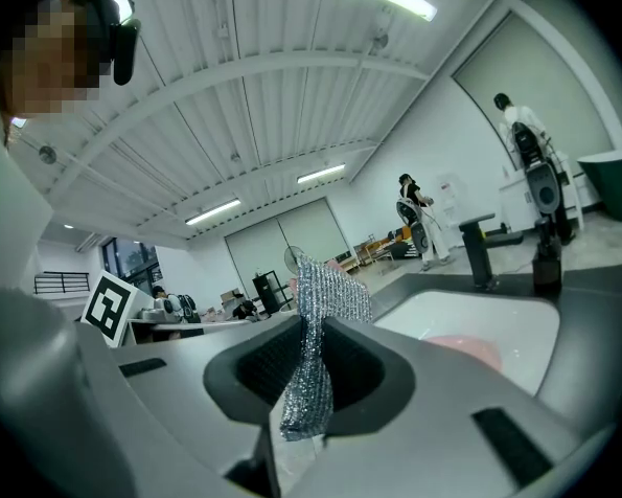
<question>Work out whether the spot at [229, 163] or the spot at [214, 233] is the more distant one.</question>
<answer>spot at [214, 233]</answer>
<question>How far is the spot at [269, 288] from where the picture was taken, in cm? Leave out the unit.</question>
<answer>390</answer>
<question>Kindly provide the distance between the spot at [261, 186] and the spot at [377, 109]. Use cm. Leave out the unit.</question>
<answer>281</answer>
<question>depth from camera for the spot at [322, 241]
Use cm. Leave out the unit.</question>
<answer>471</answer>
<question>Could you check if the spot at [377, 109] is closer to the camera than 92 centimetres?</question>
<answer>Nope.</answer>
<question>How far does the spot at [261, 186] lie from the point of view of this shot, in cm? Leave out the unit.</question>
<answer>330</answer>
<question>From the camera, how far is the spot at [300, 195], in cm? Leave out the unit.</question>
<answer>459</answer>
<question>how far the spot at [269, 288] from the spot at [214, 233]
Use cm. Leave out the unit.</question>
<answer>226</answer>
